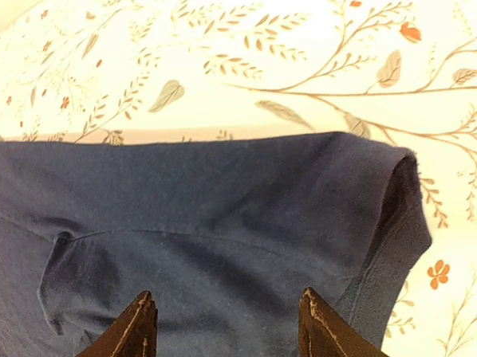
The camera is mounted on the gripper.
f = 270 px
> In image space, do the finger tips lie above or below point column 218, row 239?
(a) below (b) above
(a)
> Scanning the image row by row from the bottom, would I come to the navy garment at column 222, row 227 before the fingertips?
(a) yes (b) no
(b)
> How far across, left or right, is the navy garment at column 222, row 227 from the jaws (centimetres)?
left by 0.1 centimetres
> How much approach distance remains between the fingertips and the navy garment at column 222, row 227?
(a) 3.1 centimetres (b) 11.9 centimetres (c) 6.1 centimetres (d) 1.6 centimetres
(c)
